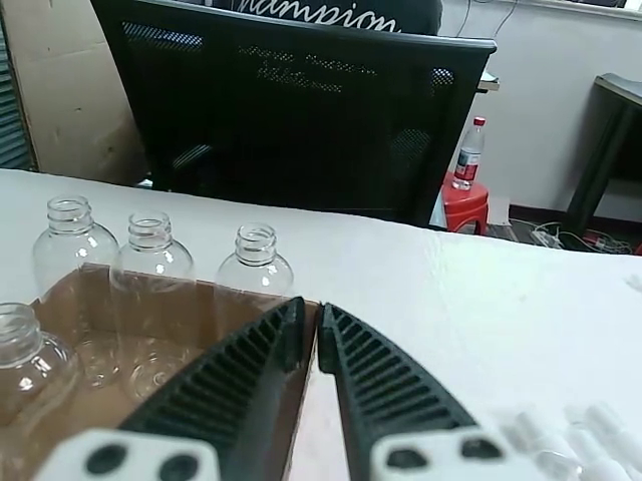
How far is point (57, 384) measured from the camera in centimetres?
15.6

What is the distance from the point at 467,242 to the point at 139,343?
1.098 ft

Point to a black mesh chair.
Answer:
[301,100]

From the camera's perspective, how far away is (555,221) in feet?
7.300

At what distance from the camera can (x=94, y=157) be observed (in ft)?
4.260

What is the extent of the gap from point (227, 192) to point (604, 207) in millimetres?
2088

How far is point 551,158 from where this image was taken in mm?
2106

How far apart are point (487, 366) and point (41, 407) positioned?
0.868 ft

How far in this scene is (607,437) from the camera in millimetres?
260

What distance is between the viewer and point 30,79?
100.8cm

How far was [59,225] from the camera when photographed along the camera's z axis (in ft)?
0.721

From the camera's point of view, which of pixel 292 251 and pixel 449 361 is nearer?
pixel 449 361

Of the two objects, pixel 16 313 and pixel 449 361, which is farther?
pixel 449 361

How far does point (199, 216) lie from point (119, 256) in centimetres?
22.7

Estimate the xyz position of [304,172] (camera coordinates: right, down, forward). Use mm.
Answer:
(-36, -98, 650)

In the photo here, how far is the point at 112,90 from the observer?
134.4 centimetres

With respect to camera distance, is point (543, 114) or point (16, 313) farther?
point (543, 114)

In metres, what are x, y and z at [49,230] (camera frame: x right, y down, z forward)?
(-0.139, -0.005, 0.226)
